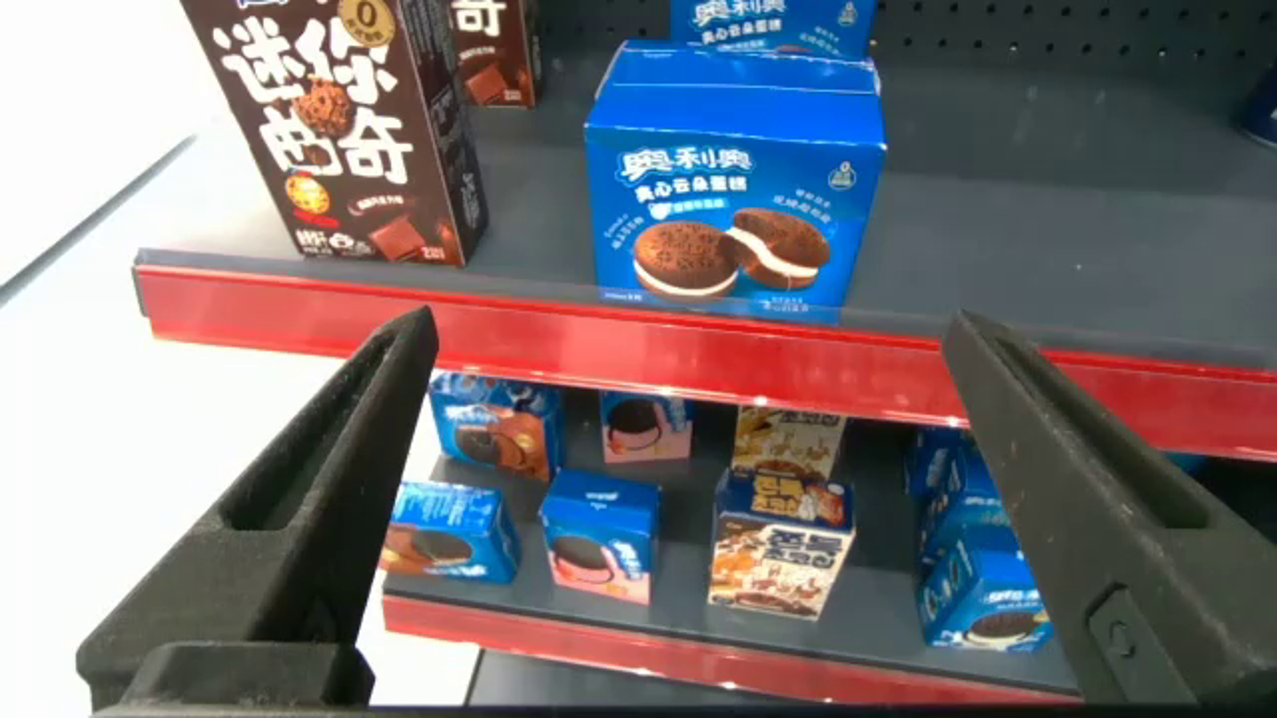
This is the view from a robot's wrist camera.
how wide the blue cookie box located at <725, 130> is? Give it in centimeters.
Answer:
~11.0 cm.
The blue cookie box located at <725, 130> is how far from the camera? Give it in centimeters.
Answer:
~24.5 cm.
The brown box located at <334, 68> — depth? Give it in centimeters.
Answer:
~27.3 cm.
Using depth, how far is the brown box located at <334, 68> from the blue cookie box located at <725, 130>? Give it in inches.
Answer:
~6.6 in.
